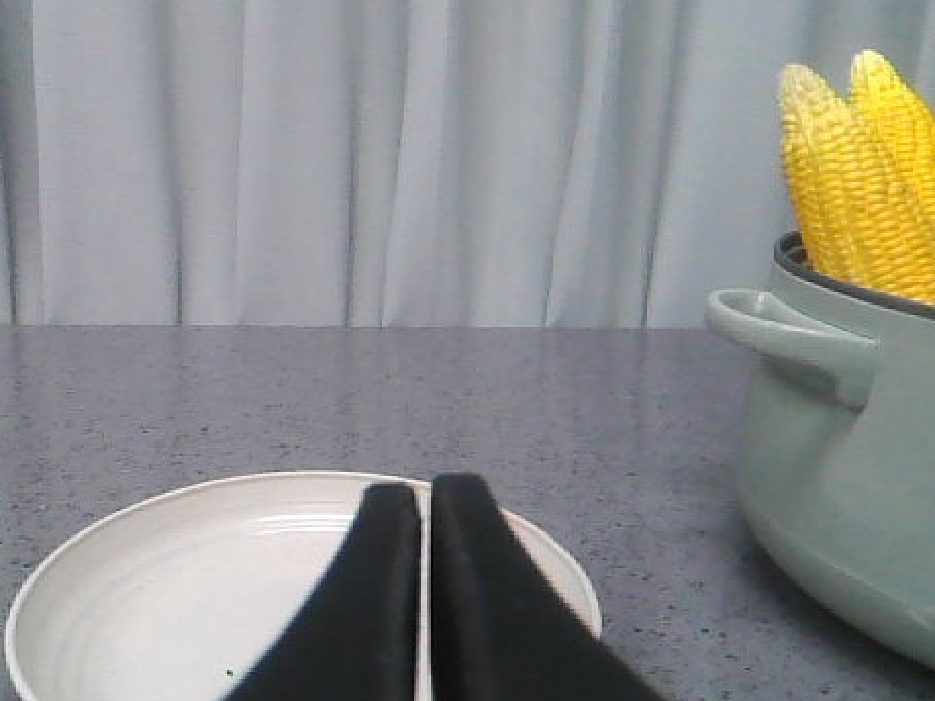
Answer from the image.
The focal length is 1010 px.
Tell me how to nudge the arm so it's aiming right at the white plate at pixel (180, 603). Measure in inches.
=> left by 3.4 in, down by 6.9 in
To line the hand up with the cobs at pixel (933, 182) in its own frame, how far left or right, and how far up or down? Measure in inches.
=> right by 9.0 in, down by 2.0 in
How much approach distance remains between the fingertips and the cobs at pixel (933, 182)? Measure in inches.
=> 13.0 in
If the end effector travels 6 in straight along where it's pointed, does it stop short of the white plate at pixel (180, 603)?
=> yep
